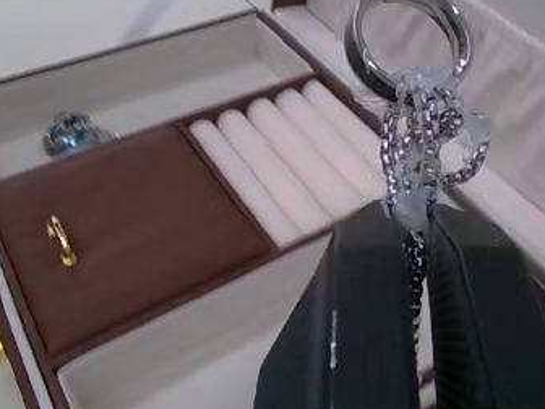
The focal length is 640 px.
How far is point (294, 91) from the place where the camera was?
0.951 ft

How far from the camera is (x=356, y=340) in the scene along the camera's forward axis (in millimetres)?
66

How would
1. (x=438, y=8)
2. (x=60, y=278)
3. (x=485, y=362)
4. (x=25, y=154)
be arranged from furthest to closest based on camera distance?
(x=25, y=154) → (x=60, y=278) → (x=438, y=8) → (x=485, y=362)

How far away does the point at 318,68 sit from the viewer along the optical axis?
300 millimetres

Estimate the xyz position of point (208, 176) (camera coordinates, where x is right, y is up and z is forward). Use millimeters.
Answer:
(-24, 11, 253)

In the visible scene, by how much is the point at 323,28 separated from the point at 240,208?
0.138m

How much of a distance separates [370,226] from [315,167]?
174 mm

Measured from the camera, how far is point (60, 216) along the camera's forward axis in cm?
23.8

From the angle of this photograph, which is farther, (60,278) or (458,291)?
(60,278)

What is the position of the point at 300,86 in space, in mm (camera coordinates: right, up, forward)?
(13, 55, 294)

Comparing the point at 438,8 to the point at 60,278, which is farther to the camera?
the point at 60,278

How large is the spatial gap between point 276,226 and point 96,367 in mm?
76

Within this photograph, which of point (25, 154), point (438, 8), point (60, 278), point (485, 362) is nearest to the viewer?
point (485, 362)

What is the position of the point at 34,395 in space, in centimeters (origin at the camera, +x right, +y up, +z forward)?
(-6.7, -5.4, 19.6)

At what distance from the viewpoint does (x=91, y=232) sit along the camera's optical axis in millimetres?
233

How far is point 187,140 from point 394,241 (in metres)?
0.192

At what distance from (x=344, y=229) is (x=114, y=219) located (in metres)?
0.165

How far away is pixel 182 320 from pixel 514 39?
0.533 feet

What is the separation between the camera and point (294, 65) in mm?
313

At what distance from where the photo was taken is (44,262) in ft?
0.740

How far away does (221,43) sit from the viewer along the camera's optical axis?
0.330 metres

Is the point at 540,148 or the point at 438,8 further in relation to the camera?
the point at 540,148

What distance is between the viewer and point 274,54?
1.069 ft
